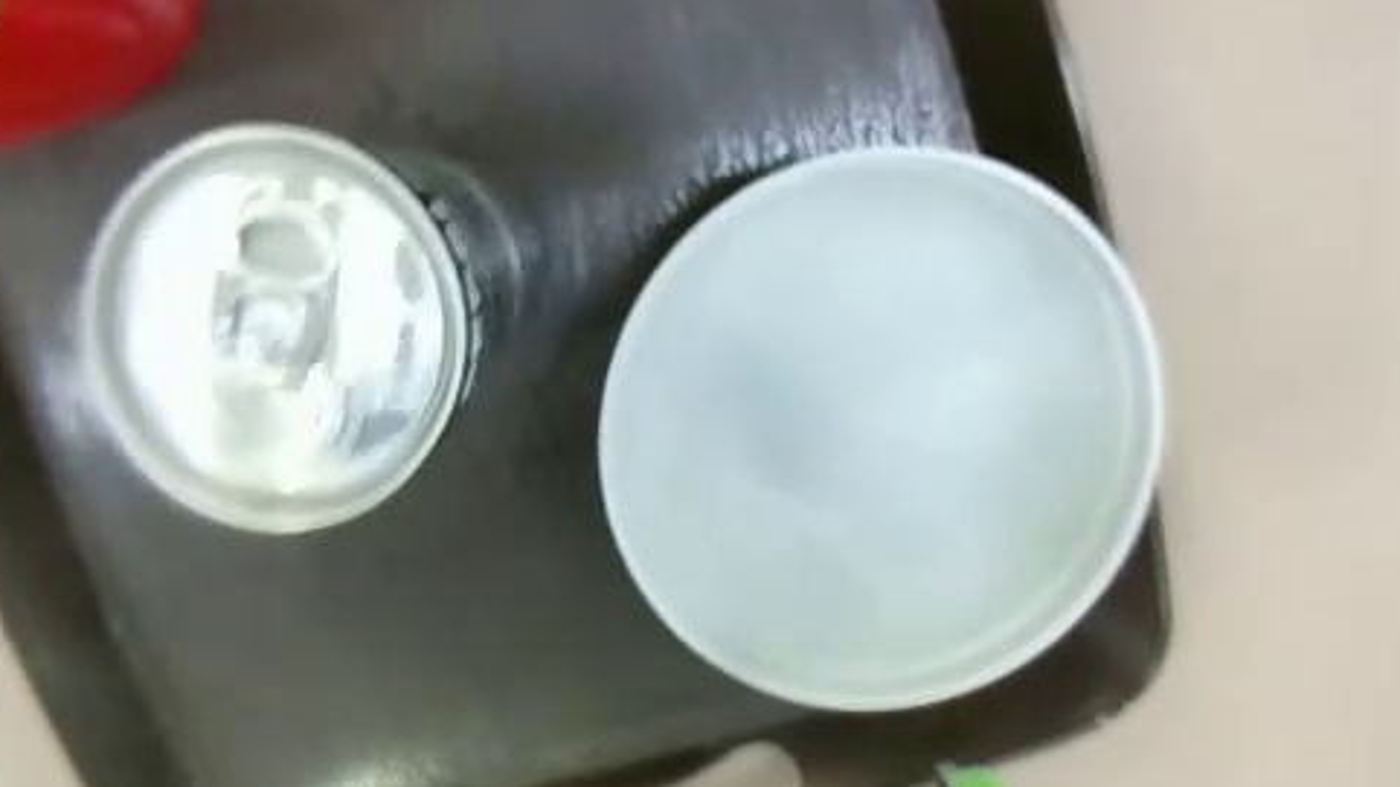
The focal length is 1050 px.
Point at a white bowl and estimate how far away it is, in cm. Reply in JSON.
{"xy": [881, 402], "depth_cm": 24.1}
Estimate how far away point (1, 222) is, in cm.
22.8
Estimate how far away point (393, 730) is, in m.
0.27
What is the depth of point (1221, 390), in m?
0.27
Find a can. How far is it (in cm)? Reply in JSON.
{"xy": [283, 309], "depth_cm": 13.6}
